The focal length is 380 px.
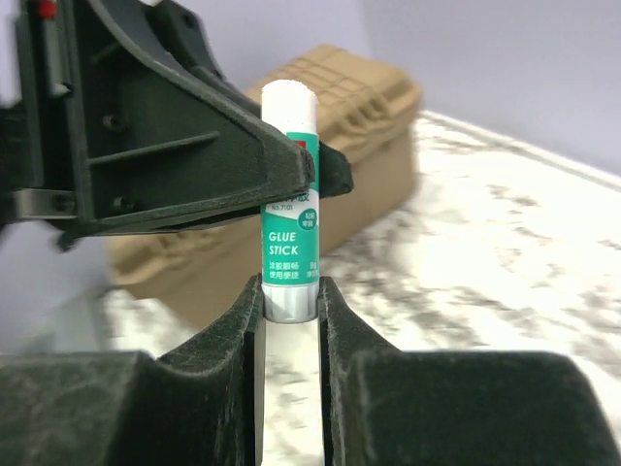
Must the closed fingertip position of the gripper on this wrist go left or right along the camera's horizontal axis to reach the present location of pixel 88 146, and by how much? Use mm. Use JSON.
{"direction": "left", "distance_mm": 72}

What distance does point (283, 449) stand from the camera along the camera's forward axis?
0.432 meters

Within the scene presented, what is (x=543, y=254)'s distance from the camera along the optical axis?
1.593 feet

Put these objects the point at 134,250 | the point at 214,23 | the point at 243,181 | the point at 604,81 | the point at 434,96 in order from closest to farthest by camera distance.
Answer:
the point at 243,181, the point at 134,250, the point at 604,81, the point at 214,23, the point at 434,96

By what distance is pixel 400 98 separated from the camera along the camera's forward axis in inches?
18.88

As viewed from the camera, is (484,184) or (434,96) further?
(434,96)

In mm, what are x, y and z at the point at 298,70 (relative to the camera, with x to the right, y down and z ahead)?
(-23, -250, 574)

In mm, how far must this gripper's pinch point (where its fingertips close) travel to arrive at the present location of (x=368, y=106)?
371

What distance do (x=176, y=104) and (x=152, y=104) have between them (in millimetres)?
12

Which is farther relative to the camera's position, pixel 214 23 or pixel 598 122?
pixel 214 23

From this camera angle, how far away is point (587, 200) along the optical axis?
517mm

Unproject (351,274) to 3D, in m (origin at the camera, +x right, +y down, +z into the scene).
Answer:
(0.057, 0.057, 0.568)

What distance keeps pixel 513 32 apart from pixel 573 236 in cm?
29.8

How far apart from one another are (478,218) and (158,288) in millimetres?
447

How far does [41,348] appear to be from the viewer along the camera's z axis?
2.276 feet

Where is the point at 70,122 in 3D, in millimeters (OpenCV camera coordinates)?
(-90, -42, 139)

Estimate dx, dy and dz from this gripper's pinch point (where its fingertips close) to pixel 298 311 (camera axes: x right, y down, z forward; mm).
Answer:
(1, 5, -25)

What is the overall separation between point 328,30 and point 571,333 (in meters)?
0.667

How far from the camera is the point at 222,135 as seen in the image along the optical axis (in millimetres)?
120

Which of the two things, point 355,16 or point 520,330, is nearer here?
point 520,330

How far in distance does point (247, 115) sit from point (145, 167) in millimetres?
47

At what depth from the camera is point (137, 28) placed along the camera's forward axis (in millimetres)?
135

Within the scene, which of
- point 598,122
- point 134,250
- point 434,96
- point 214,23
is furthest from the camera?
point 434,96

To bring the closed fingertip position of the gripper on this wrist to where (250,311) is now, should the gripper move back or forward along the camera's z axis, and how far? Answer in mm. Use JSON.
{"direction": "back", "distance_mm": 42}

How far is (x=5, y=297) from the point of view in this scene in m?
0.677

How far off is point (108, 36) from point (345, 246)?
0.492m

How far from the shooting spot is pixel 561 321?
1.398 ft
